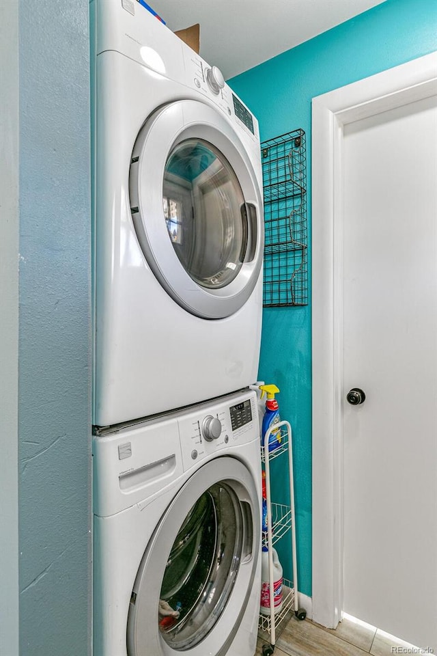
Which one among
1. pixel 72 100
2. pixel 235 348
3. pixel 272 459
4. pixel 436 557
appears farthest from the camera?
pixel 272 459

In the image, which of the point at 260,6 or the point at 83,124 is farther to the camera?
the point at 260,6

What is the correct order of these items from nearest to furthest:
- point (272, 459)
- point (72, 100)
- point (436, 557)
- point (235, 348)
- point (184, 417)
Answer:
point (72, 100), point (184, 417), point (235, 348), point (436, 557), point (272, 459)

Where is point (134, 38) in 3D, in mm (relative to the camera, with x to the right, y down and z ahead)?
(-183, -631, 803)

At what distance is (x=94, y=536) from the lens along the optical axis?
2.43ft

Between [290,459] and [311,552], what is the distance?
0.42 meters

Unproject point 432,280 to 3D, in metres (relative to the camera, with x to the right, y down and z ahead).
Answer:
(0.80, -0.18, 1.37)

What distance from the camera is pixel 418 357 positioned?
1.40m

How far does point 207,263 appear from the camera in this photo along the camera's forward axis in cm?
104

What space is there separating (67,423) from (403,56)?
163 cm

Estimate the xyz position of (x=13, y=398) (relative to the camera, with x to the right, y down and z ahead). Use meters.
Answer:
(-0.32, 0.11, 0.58)

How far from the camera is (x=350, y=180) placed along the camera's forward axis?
1552 mm

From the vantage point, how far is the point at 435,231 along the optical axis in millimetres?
1360

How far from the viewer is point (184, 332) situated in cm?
91

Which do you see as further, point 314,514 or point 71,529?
point 314,514

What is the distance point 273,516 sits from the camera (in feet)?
5.39

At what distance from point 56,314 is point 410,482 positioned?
1.43m

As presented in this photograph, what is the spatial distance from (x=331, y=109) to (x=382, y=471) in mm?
1466

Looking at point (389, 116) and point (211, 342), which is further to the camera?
point (389, 116)

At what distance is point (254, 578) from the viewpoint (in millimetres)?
1195

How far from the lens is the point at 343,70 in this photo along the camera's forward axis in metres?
1.47

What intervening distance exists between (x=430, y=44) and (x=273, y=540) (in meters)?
1.95

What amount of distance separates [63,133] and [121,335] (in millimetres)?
381
